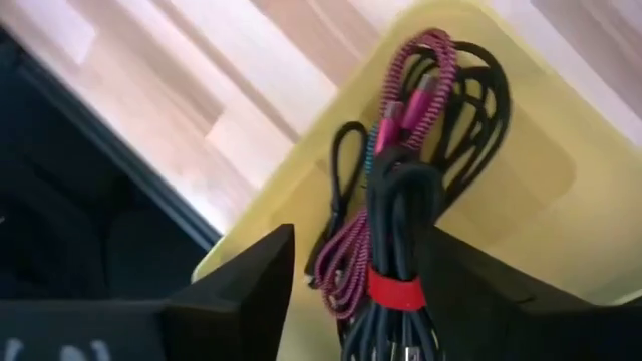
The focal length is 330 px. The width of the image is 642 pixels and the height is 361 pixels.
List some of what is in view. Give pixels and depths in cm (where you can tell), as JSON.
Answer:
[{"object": "magenta cable", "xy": [391, 87]}, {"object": "tray", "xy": [542, 170], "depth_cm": 16.2}, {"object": "bright red band", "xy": [393, 292]}, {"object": "USB-C Cables", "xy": [504, 100]}]

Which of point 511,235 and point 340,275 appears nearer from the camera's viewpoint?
point 340,275

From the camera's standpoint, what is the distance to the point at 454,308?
0.078m

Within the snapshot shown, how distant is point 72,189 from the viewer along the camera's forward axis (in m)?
0.271

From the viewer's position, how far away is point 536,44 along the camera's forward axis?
0.144 meters

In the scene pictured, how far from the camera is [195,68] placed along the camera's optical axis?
0.652ft

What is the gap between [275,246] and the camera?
86 millimetres

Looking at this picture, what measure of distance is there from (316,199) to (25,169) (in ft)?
0.865

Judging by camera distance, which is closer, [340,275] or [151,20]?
[340,275]

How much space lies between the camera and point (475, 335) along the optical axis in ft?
0.227

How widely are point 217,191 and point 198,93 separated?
0.066 metres

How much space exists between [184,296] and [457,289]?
0.060m

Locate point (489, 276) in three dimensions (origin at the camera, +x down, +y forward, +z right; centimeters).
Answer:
(2.0, 6.9, 3.5)

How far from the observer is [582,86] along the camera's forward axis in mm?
144

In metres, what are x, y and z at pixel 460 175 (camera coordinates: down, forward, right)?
(-0.003, 0.160, 0.067)

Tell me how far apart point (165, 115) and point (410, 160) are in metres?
0.175

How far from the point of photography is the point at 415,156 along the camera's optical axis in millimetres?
119
